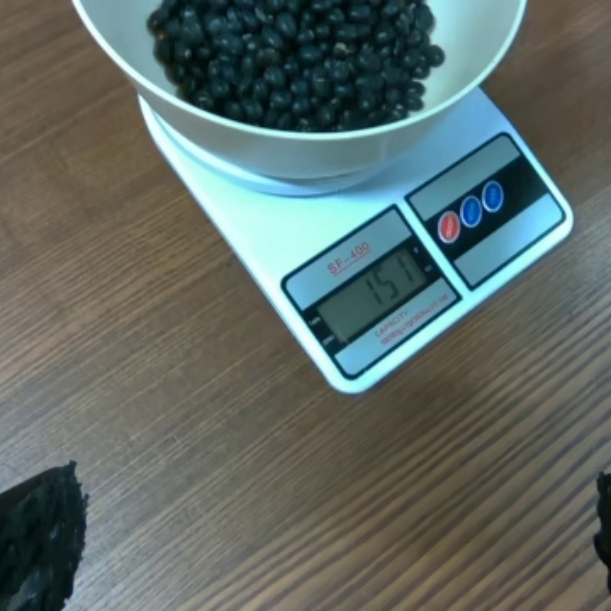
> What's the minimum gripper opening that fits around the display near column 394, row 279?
20 mm.
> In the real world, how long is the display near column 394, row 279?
50 mm.
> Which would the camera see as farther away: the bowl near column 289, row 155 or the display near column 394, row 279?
The display.
